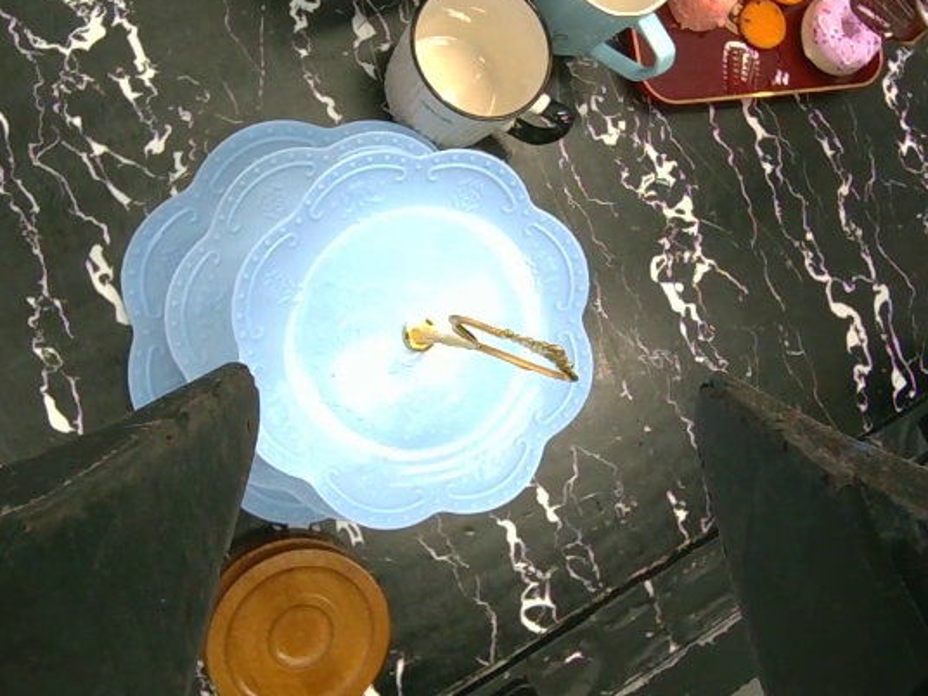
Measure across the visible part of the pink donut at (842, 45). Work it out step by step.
Actual size ≈ 6.7 cm
Edges: (815, 1), (858, 70)
Size in pixels = √((858 − 815)² + (70 − 1)²) = 81 px
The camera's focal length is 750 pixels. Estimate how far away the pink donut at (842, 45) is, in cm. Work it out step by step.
Depth = focal length × actual size ÷ size in pixels = 750 × 6.7 ÷ 81 = 62.0 cm
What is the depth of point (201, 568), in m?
0.12
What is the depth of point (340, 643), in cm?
46.7
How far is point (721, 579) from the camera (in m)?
0.59
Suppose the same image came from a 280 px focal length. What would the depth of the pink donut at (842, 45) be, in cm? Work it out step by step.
Depth = focal length × actual size ÷ size in pixels = 280 × 6.7 ÷ 81 = 23.2 cm
